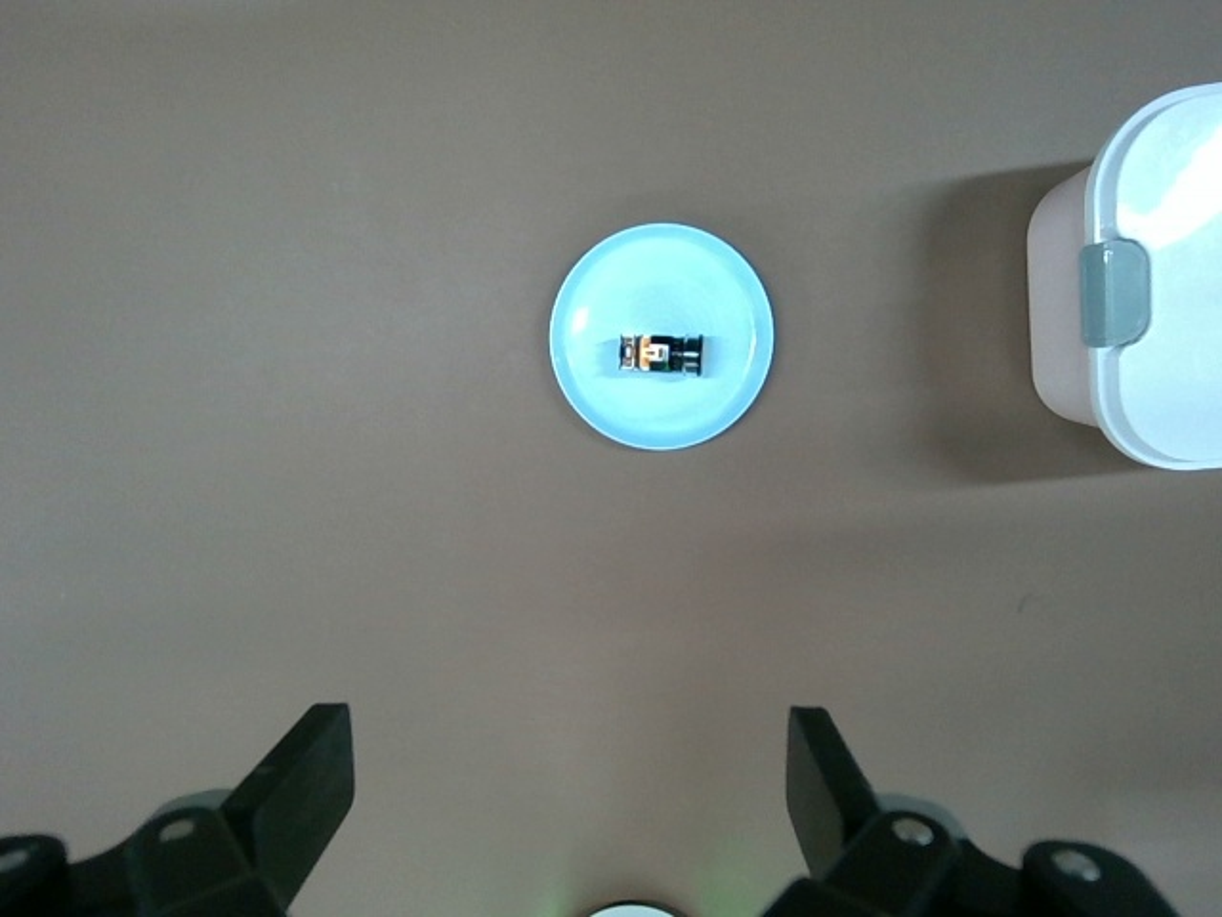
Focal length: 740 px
**Question:** In terms of width, is the light blue plate at 611,287 larger than 270 mm?
Options: No | Yes
**Answer:** No

**Question:** which way should the white box at 1163,363 move sideways to be horizontally centered in the image? one word please.
Options: left | right
**Answer:** left

**Question:** Given that the orange switch at 663,354 won't move, must the white box at 1163,363 go left or right to reach it?
Options: left | right
**Answer:** left

**Question:** Could you check if the light blue plate at 611,287 is to the left or right of the white box at 1163,363 in this image?
Options: right | left
**Answer:** left

